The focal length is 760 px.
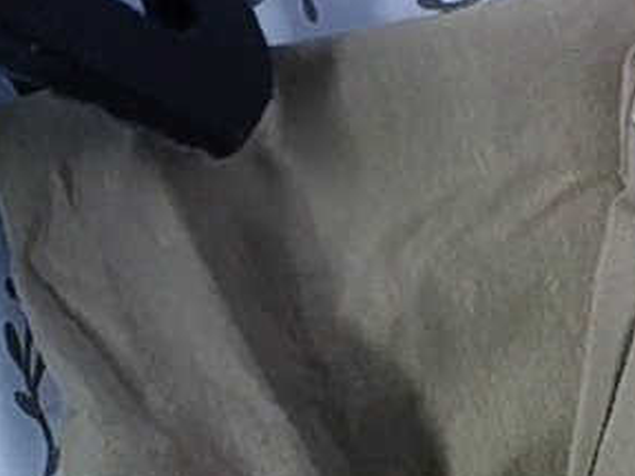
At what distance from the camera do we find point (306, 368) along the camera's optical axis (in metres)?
0.10

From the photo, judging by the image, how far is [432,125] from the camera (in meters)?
0.11

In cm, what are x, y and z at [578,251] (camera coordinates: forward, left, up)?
(9.8, -3.5, -0.2)

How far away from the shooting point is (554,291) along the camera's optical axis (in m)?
0.10

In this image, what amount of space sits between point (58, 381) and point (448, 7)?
8.7 centimetres

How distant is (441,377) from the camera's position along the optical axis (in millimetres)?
99

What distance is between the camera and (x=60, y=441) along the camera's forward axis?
4.45 inches

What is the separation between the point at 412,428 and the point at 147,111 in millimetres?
54

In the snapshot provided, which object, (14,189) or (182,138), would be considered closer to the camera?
(182,138)

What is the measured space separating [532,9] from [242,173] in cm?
5.0

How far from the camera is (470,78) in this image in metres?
0.11

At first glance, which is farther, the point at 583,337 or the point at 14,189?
the point at 14,189

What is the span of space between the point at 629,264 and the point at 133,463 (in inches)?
3.04

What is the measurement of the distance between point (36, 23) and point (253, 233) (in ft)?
0.16

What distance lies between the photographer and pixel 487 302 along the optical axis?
0.326 feet

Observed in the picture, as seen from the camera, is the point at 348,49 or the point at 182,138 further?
the point at 348,49

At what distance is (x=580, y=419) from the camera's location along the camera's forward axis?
92 millimetres

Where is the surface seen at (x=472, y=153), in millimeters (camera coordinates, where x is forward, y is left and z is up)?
(103, -22, 12)

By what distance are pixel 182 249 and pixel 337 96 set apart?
32mm

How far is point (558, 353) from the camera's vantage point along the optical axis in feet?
0.32

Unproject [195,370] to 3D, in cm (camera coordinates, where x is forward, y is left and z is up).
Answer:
(10.7, 1.8, -1.9)
